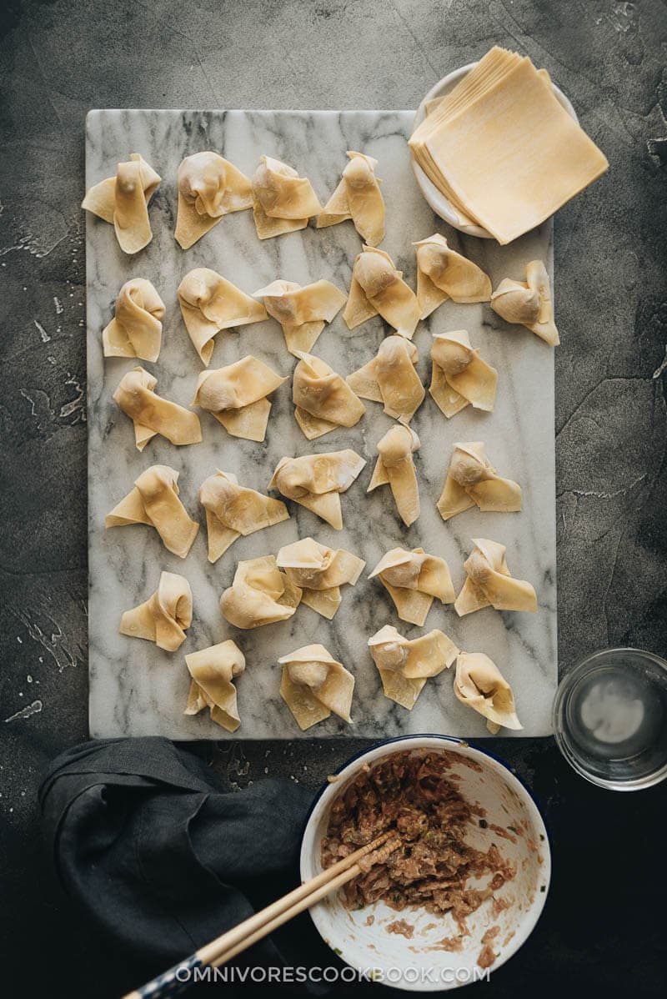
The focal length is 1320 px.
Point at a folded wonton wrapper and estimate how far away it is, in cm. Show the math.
Position in the image: (398, 470)
Edges: (393, 427), (407, 526)
Apparent size = sqrt((407 - 393)^2 + (526 - 427)^2) = 100 px
Physical size ≈ 6.6 cm
Depth = focal length * physical size / apparent size = 1320 * 6.6 / 100 = 87.1 cm
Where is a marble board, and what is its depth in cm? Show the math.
Position in the image: (370, 519)
Edges: (251, 115), (360, 735)
Apparent size = sqrt((360 - 251)^2 + (735 - 115)^2) = 630 px
Physical size ≈ 41.7 cm
Depth = focal length * physical size / apparent size = 1320 * 41.7 / 630 = 87.4 cm
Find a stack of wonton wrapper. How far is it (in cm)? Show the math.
Position in the image: (505, 148)
Edges: (455, 88), (557, 208)
Apparent size = sqrt((557 - 455)^2 + (208 - 88)^2) = 157 px
Physical size ≈ 10.2 cm
Depth = focal length * physical size / apparent size = 1320 * 10.2 / 157 = 85.8 cm
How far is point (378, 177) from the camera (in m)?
0.877
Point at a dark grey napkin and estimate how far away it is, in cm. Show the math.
Position in the image: (170, 846)
Edges: (40, 795), (319, 942)
Apparent size = sqrt((319 - 40)^2 + (942 - 795)^2) = 315 px
Physical size ≈ 19.7 cm
Depth = focal length * physical size / apparent size = 1320 * 19.7 / 315 = 82.6 cm
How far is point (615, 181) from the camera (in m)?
0.911
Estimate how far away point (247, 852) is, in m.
0.826
